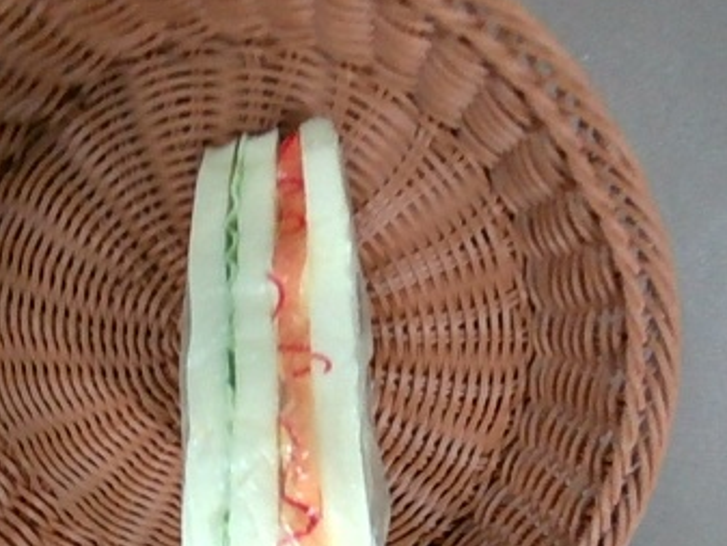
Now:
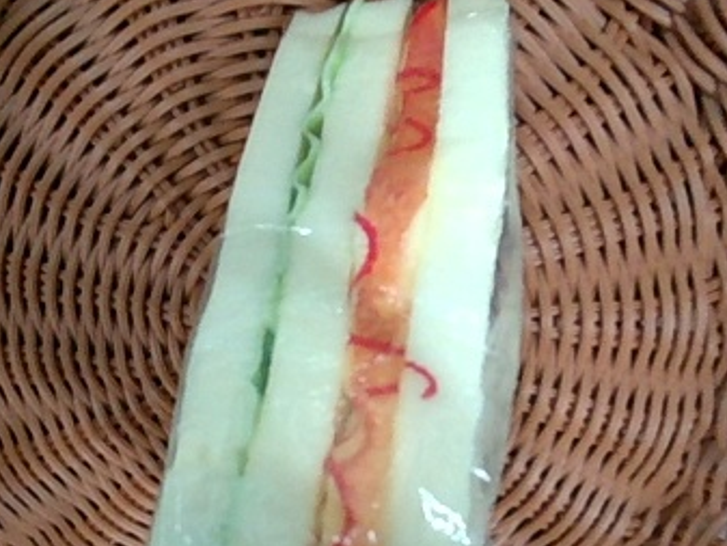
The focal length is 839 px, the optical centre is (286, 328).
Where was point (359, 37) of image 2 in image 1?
[249, 162]
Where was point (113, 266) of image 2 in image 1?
[112, 316]
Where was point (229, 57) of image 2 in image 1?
[172, 175]
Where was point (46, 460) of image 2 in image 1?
[81, 449]
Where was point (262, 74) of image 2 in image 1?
[193, 187]
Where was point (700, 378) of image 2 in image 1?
[514, 358]
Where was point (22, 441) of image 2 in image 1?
[64, 437]
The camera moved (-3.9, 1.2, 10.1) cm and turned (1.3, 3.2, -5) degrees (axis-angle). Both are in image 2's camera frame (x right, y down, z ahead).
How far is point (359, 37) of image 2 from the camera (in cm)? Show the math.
Match in image 1: (249, 162)
Lens distortion: small
With the camera's turn undone = (249, 162) rotated by (-1.3, -3.2, 5) degrees = (216, 176)
Disparity in x = 216 - 359 = -143 px
Pixels from centre = 216 - 286 = -70 px
Depth = (focal length * move right - pixels from centre * move ahead) / disparity = (839 * (-3.9) - (-70) * 10.1) / (-143) = (-3272.1 - (-707)) / (-143) = -2565.1 / (-143) = 17.9 cm
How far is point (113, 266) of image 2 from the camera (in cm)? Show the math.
Match in image 1: (112, 316)
Lens distortion: small
With the camera's turn undone = (112, 316) rotated by (-1.3, -3.2, 5) degrees = (64, 318)
Disparity in y = 318 - 266 = 52 px
Pixels from centre = 318 - 328 = -10 px
Depth = (focal length * move down - pixels from centre * move ahead) / disparity = (839 * 1.2 - (-10) * 10.1) / 52 = (1006.8 - (-101)) / 52 = 1107.8 / 52 = 21.3 cm
